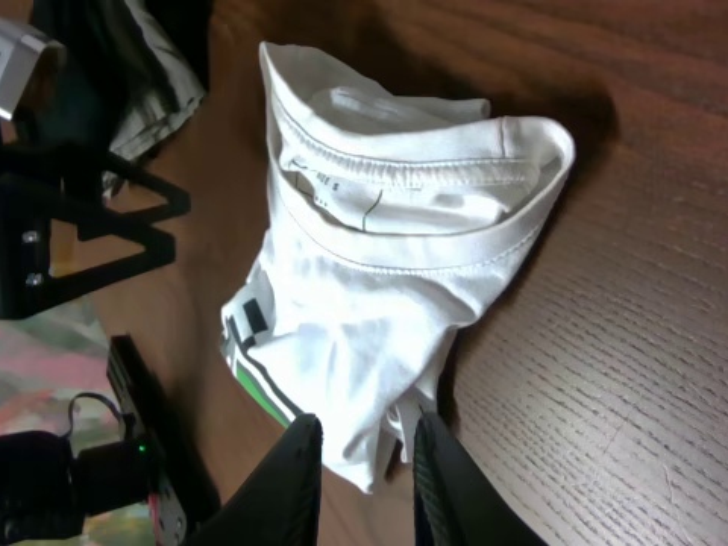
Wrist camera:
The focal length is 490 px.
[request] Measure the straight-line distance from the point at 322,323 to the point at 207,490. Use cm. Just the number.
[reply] 30.0
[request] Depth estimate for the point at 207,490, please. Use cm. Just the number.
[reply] 45.7
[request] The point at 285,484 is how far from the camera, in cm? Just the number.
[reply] 6.6
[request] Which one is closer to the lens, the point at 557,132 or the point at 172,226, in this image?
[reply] point at 557,132
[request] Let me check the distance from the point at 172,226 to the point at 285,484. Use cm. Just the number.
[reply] 48.7
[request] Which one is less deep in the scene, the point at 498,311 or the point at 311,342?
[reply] point at 498,311
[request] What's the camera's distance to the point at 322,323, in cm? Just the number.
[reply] 25.0
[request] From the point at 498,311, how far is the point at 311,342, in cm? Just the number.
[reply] 9.7
